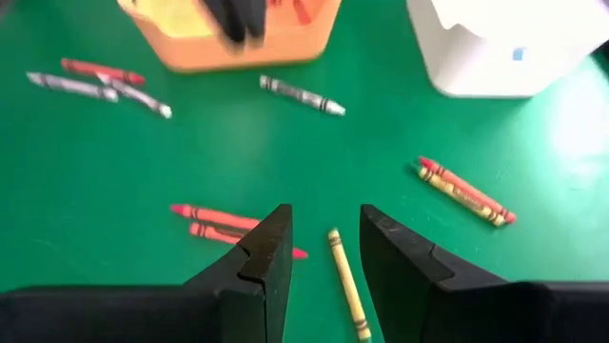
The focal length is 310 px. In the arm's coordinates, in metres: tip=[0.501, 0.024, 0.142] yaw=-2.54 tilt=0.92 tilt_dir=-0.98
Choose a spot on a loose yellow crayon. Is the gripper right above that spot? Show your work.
Loose yellow crayon: at (347, 282)
Going straight down, the gripper lands at: (314, 294)
Gap right in the picture ≈ 0.025 m
Gap up in the picture ≈ 0.007 m
Picture right, in the arm's axes = (cos(yaw), sin(yaw)) = (cos(-2.54), sin(-2.54)) = (-0.824, -0.566)
Picture up, in the arm's axes = (-sin(yaw), cos(yaw)) = (0.566, -0.824)
Move = gap right · picture right + gap up · picture up = 0.025 · (-0.824, -0.566) + 0.007 · (0.566, -0.824) = (-0.017, -0.020) m
Target = tip + move = (0.501, 0.024) + (-0.017, -0.020) = (0.484, 0.004) m
Distance to move = √((-0.017)² + (-0.020)²) = 0.026 m
Lined up (within 0.02 m)? 0.026 ≥ 0.02, so no
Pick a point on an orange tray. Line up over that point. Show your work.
Orange tray: at (211, 55)
Going straight down, the gripper lands at: (314, 294)
Gap right in the picture ≈ -0.100 m
Gap up in the picture ≈ 0.213 m
Picture right, in the arm's axes = (cos(yaw), sin(yaw)) = (cos(-2.54), sin(-2.54)) = (-0.824, -0.566)
Picture up, in the arm's axes = (-sin(yaw), cos(yaw)) = (0.566, -0.824)
Move = gap right · picture right + gap up · picture up = -0.100 · (-0.824, -0.566) + 0.213 · (0.566, -0.824) = (0.203, -0.119) m
Target = tip + move = (0.501, 0.024) + (0.203, -0.119) = (0.704, -0.095) m
Distance to move = √(0.203² + (-0.119)²) = 0.235 m
Lined up already (within 0.02 m)? 0.235 ≥ 0.02, so no
